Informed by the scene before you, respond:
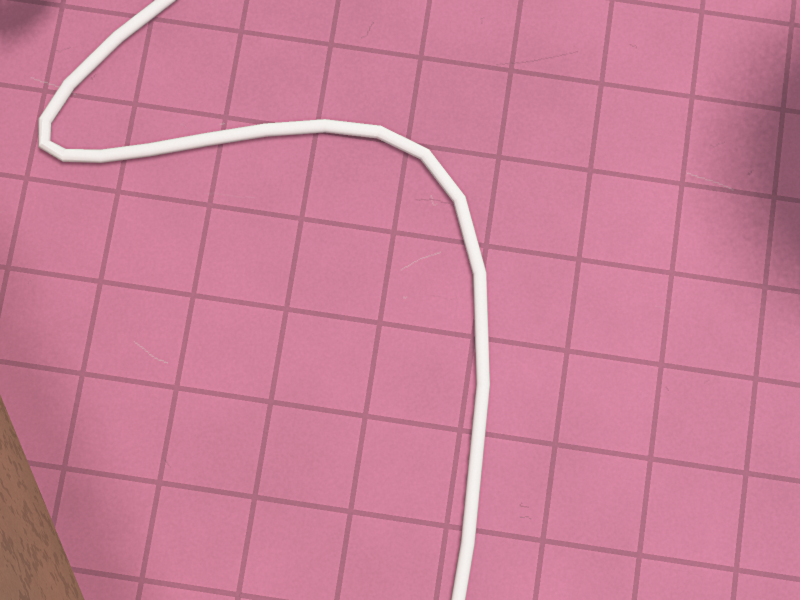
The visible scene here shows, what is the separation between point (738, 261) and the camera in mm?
338

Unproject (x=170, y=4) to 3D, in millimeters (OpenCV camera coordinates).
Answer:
(-54, -70, 347)

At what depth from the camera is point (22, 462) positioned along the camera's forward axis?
32.1 centimetres

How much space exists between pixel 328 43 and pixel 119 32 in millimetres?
49

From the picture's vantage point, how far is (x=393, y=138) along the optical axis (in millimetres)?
340

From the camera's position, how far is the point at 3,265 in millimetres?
336

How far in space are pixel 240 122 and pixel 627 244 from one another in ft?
0.309

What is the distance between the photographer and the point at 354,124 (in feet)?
1.117

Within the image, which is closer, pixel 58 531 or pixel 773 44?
pixel 58 531

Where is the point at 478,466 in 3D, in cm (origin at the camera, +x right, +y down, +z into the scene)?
(1.7, 3.7, 32.5)

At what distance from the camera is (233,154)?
34.2 centimetres

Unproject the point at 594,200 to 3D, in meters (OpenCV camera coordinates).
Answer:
(0.045, -0.023, 0.340)

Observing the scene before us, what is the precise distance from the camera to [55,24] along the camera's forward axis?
1.141 ft

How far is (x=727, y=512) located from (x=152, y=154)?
0.504 feet

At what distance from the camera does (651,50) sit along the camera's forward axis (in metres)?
0.348

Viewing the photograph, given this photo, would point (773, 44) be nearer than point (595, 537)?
No

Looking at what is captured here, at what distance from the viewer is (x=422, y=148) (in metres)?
0.339

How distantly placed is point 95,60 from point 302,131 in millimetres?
51

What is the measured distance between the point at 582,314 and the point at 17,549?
0.134 metres
